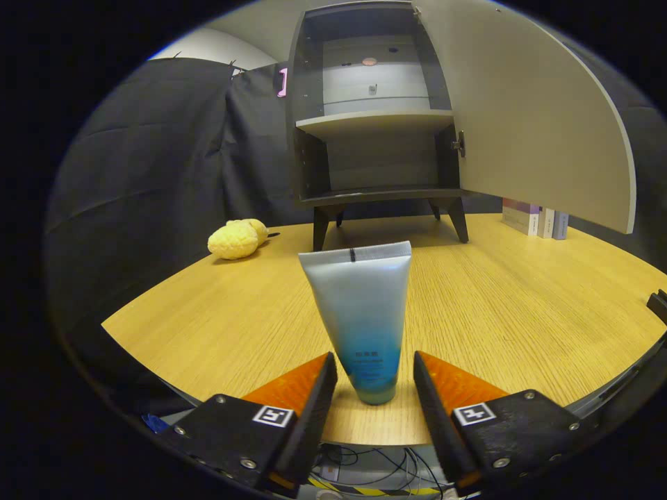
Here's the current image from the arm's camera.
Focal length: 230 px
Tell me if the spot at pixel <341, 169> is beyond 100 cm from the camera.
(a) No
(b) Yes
(a) No
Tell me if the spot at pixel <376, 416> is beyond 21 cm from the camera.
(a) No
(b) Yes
(a) No
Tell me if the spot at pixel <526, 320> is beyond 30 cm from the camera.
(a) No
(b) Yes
(a) No
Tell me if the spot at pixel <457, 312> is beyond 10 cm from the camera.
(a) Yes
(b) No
(a) Yes
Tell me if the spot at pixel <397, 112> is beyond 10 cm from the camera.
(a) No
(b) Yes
(b) Yes
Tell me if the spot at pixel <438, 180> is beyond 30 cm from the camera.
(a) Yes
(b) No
(a) Yes
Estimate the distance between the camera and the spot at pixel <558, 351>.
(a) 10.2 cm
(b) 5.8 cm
(a) 10.2 cm
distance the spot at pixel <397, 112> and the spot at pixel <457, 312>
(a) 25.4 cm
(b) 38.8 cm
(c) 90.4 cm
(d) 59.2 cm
(b) 38.8 cm
